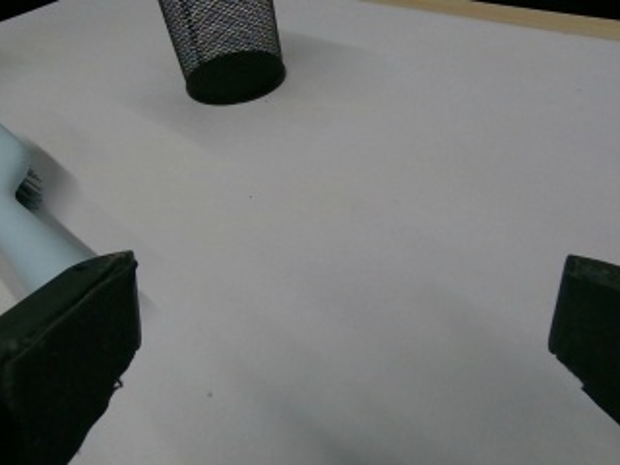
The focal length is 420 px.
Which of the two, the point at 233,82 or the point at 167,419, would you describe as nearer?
the point at 167,419

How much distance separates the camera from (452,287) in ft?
0.612

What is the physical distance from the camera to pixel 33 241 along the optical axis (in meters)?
0.195

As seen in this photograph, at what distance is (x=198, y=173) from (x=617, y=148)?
0.793ft

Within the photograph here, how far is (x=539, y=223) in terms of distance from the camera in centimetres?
20.4

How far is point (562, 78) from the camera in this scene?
11.28 inches

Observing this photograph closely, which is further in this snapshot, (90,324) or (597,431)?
(597,431)

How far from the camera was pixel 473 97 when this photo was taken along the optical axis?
0.933 feet

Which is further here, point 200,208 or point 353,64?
point 353,64

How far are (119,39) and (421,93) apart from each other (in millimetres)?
332

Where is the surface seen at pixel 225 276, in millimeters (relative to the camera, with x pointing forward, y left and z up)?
(206, 42, -21)

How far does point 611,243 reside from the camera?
0.192m

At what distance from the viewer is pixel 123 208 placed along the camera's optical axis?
25.1cm

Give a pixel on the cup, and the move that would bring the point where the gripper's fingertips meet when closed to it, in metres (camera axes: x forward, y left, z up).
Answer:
(225, 43), offset (0.181, 0.066, 0.141)

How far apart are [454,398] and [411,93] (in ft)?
0.699

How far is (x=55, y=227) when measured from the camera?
246 millimetres

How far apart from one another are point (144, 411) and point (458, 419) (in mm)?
119

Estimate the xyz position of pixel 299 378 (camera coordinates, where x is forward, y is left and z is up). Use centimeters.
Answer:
(16.6, 0.4, -5.8)
